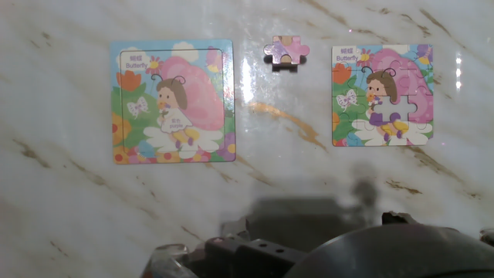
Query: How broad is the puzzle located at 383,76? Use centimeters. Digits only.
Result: 12.0
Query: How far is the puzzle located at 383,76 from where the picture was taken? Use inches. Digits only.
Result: 16.6
